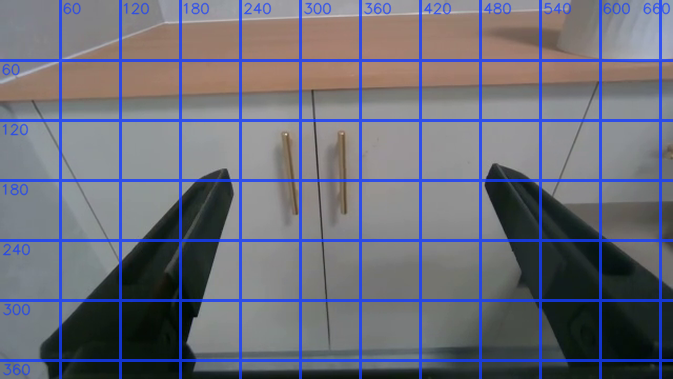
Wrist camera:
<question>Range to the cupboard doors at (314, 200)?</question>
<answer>549 millimetres, roughly.</answer>
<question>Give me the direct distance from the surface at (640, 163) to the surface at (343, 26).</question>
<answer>Looks like 601 millimetres.</answer>
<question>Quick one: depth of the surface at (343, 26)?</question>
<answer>Somewhere near 753 millimetres.</answer>
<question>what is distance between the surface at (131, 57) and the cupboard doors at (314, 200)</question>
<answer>Around 381 millimetres, point to point.</answer>
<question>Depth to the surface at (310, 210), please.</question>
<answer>Somewhere near 561 millimetres.</answer>
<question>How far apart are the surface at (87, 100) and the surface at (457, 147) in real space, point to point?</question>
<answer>About 512 millimetres apart.</answer>
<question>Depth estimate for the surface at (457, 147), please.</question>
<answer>It's about 499 millimetres away.</answer>
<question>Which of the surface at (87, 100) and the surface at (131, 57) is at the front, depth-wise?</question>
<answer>Looks like the surface at (87, 100).</answer>
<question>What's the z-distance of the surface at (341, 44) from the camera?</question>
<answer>Depth: 595 millimetres.</answer>
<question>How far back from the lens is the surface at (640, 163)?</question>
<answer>Looks like 527 millimetres.</answer>
